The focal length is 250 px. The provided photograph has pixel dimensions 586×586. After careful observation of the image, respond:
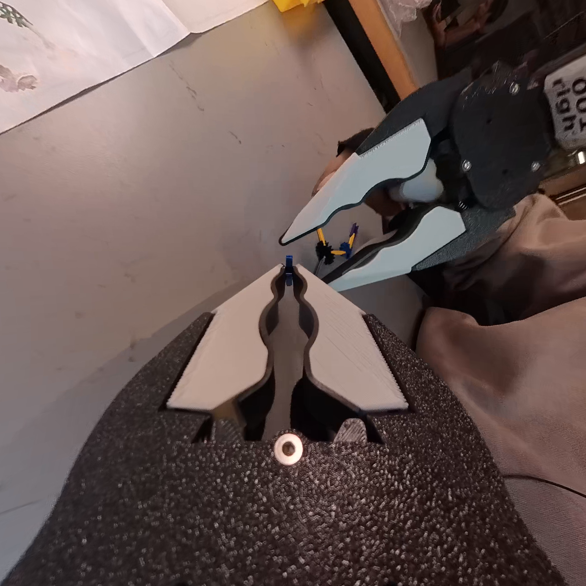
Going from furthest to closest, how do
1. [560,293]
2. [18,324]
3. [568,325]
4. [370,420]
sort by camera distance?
[560,293]
[568,325]
[18,324]
[370,420]

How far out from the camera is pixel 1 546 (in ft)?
0.247

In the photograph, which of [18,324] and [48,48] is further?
[48,48]

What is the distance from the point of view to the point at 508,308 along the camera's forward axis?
312 millimetres

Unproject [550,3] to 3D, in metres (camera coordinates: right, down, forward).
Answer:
(3.367, -3.782, 3.216)

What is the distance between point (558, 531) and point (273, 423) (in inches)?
7.21

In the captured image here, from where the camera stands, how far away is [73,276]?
0.104 m

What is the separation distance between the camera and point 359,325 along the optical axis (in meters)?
0.091

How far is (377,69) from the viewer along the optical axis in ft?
1.529

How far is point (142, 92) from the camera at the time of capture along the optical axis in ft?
0.487

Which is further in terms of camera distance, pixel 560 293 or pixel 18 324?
pixel 560 293

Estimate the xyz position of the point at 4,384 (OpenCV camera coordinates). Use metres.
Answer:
(-0.099, 0.031, 0.084)

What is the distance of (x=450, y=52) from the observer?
280.1 centimetres

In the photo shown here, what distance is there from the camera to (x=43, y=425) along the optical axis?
8.7 cm

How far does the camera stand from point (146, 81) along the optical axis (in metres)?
0.152

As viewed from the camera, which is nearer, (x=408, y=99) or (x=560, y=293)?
(x=408, y=99)

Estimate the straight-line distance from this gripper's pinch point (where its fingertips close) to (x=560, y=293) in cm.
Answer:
31.3

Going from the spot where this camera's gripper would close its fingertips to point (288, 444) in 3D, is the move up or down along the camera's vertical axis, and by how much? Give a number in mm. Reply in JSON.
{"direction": "down", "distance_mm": 47}

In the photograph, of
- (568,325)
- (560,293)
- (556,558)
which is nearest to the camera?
(556,558)

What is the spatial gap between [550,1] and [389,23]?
5438 mm

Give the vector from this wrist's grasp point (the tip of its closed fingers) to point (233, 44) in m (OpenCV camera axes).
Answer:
(-0.054, -0.208, 0.067)

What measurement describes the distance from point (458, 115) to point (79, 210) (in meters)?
0.197

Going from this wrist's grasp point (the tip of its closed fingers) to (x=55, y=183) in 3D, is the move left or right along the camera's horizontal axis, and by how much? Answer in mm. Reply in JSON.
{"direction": "left", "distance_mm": 105}

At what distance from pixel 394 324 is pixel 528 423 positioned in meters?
0.133

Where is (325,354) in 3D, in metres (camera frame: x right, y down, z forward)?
(0.011, 0.020, 0.079)

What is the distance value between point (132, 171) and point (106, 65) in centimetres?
6.5

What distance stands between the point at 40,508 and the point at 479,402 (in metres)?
0.280
